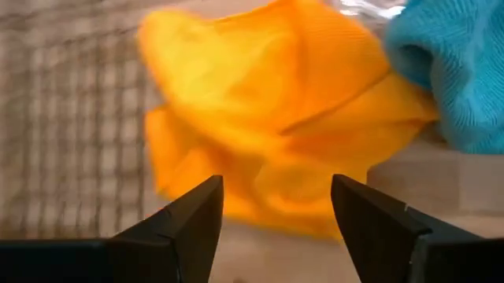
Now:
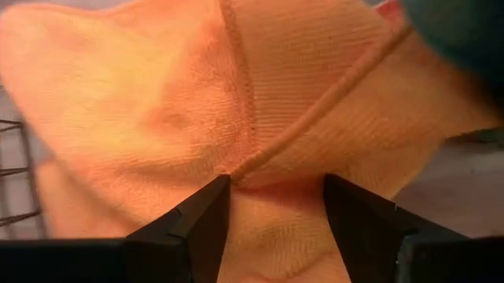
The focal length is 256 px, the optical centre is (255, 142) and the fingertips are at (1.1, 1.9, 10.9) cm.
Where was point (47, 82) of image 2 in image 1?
[170, 59]
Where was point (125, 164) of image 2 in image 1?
[216, 116]
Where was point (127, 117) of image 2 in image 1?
[220, 88]
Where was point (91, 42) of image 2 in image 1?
[201, 37]
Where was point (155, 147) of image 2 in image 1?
[237, 107]
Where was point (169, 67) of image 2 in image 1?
[249, 60]
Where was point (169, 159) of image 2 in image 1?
[244, 116]
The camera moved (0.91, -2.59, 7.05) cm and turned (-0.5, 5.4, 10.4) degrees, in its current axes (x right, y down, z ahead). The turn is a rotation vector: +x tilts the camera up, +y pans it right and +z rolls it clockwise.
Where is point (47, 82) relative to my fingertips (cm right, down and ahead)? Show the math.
In image 1: (170, 59)
Lens distortion: small
With the camera's turn undone = (170, 59) rotated by (0.5, -5.4, -10.4) degrees = (127, 73)
Parallax in x = 127 - 47 = 80 px
Pixels from centre = 127 - 255 = -128 px
Depth = (focal length * move right - pixels from centre * move ahead) / parallax = (256 * 0.91 - (-128) * 7.05) / 80 = (232.96 - (-902.4)) / 80 = 1135.36 / 80 = 14.2 cm
Right of the camera ≈ -11.7 cm
Down from the camera ≈ -3.3 cm
Offset = (right, down, depth) - fingertips = (-11.7, -3.3, 14.2) - (1.1, 1.9, 10.9) = (-12.8, -5.2, 3.3) cm
Is that point where the fingertips would close? no
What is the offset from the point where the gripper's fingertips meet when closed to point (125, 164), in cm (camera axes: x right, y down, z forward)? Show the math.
In image 1: (216, 116)
Lens distortion: small
With the camera's turn undone = (216, 116) rotated by (0.5, -5.4, -10.4) degrees = (187, 123)
Parallax in x = 187 - 125 = 62 px
Pixels from centre = 187 - 255 = -68 px
Depth = (focal length * move right - pixels from centre * move ahead) / parallax = (256 * 0.91 - (-68) * 7.05) / 62 = (232.96 - (-479.4)) / 62 = 712.36 / 62 = 11.5 cm
Right of the camera = (x - centre x) * depth / focal length = (125 - 255) * 11.5 / 256 = -5.8 cm
Down from the camera = (y - centre y) * depth / focal length = (164 - 142) * 11.5 / 256 = 1.0 cm
Offset = (right, down, depth) - fingertips = (-5.8, 1.0, 11.5) - (1.1, 1.9, 10.9) = (-6.9, -0.9, 0.6) cm
Is that point where the fingertips would close? no
